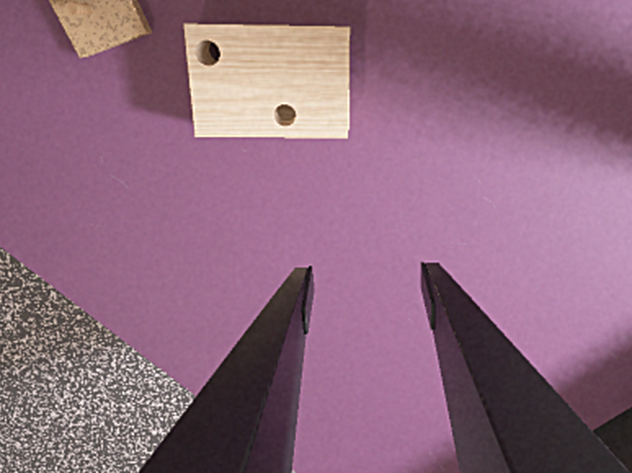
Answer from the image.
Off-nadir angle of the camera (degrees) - 26°
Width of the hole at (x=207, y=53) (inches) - 0.7 inches
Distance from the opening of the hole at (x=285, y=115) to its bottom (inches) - 0.8 inches
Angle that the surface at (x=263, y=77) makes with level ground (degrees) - 0°
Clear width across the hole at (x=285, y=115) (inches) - 0.6 inches
